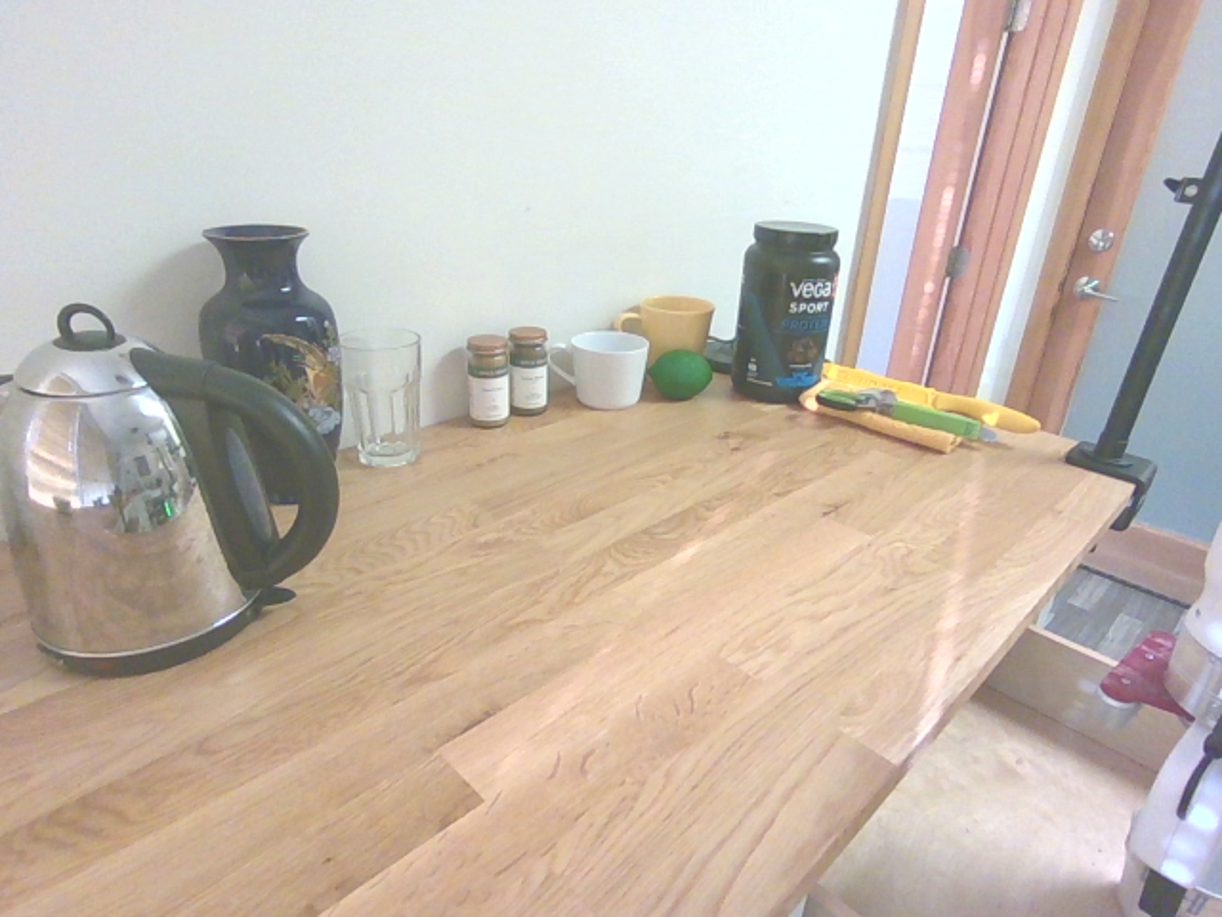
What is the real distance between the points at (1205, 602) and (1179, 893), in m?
0.213
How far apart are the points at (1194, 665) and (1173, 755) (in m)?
0.058
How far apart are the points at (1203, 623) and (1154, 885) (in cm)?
20.7
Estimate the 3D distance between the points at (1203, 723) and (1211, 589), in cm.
8.3
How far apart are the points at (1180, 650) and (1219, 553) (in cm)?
7.1
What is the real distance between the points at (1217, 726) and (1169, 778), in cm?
4.4
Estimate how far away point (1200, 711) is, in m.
0.459
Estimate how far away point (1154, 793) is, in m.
0.439
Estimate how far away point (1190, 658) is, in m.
0.465
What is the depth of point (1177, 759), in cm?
44.0
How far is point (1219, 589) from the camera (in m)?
0.445
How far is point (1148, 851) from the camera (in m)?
0.444
